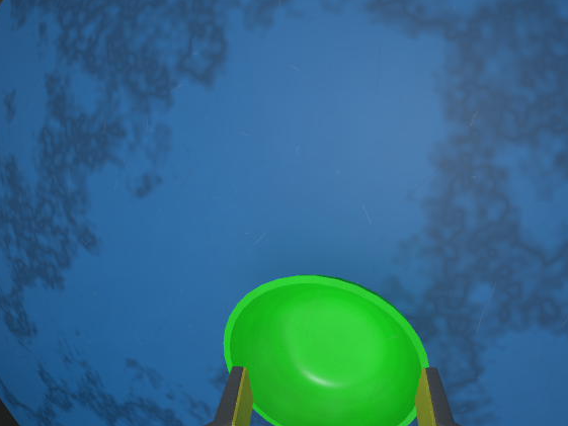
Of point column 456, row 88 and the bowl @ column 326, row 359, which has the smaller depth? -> point column 456, row 88
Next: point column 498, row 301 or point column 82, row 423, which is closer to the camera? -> point column 498, row 301
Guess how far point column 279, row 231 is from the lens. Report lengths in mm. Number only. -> 178
